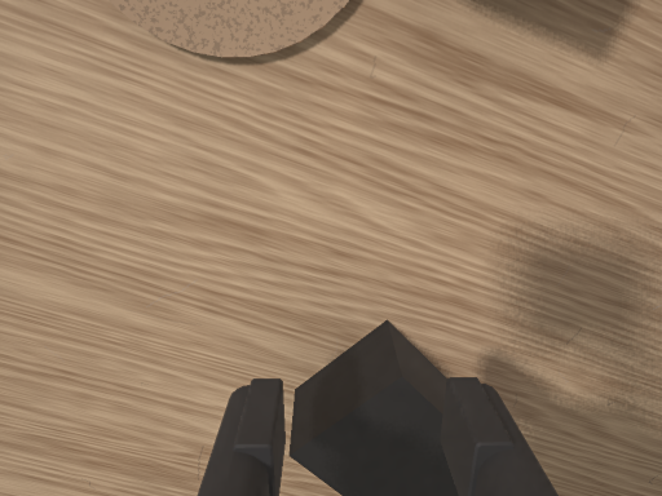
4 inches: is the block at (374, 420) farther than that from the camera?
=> Yes.
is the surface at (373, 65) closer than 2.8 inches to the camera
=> No.
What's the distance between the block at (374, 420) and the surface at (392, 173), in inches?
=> ~3.2 inches.
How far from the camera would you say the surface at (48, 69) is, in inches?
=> ~4.8 inches.
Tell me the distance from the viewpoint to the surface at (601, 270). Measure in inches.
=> ~6.0 inches.
